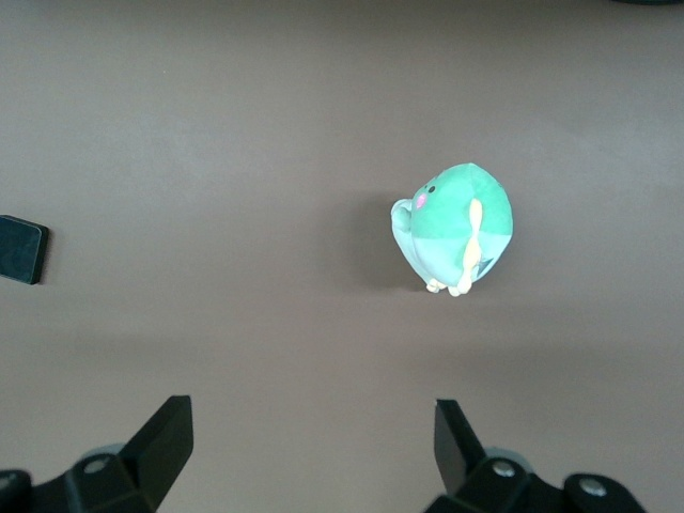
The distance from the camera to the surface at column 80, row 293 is twenty-three inches.
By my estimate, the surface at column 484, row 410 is twenty-four inches from the camera.
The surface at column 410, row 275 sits twenty-three inches from the camera.
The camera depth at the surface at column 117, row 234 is twenty-three inches.
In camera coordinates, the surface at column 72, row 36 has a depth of twenty-two inches.
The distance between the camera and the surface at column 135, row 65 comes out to twenty-two inches.
